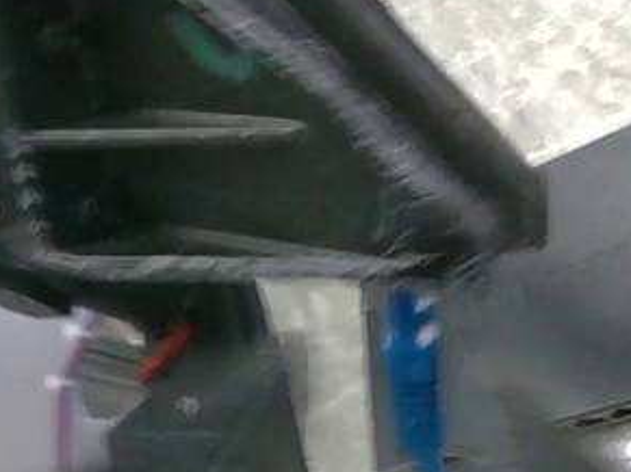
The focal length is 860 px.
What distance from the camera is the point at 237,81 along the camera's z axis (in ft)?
0.459

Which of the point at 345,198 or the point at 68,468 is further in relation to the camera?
the point at 345,198

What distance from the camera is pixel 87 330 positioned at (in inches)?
21.12

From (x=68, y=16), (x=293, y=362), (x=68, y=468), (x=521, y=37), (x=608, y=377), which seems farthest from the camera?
(x=293, y=362)

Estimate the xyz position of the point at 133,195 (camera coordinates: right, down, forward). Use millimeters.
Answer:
(-33, -7, 163)

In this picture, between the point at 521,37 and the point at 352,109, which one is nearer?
the point at 352,109

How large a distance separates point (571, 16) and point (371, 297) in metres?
0.153

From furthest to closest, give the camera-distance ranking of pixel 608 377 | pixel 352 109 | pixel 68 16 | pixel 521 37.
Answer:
pixel 521 37 > pixel 608 377 > pixel 68 16 > pixel 352 109

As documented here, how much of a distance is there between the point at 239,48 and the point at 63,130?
0.116 feet

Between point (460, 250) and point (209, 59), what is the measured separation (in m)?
0.051

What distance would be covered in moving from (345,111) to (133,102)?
0.044m

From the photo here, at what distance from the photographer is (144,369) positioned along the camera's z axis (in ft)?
1.566

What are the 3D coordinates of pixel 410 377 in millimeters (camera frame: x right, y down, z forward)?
(16, 24, 145)

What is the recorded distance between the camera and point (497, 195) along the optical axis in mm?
131

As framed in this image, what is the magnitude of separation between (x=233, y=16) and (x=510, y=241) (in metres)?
0.054

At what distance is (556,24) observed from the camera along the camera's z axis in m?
0.375

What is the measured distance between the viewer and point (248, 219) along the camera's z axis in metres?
0.150

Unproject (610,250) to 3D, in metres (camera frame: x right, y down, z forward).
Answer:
(0.103, 0.005, 0.289)

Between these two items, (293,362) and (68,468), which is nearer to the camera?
(68,468)

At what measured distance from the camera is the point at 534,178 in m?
0.137

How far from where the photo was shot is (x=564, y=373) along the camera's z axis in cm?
28.6

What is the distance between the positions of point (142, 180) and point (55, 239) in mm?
18

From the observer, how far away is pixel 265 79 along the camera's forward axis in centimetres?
13.7
